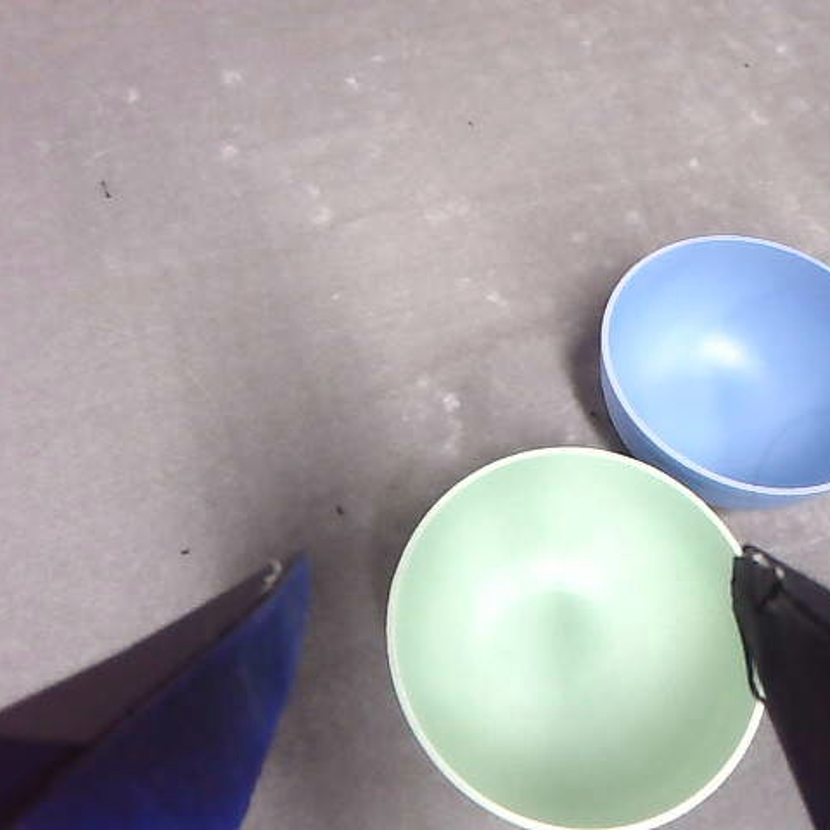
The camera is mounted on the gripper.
Starting from the middle of the photo, should the arm slide right or left to avoid the green bowl located at x=566, y=652?

Left

Should a person facing the camera turn right to look at the green bowl located at x=566, y=652?

No

